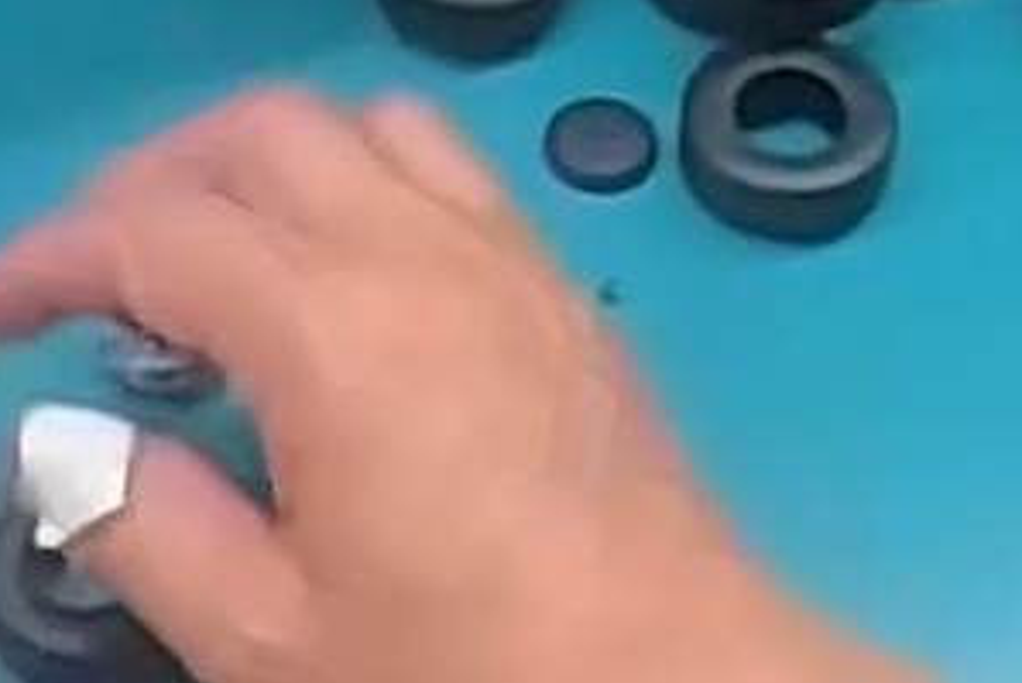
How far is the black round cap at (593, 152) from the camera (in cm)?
48.2
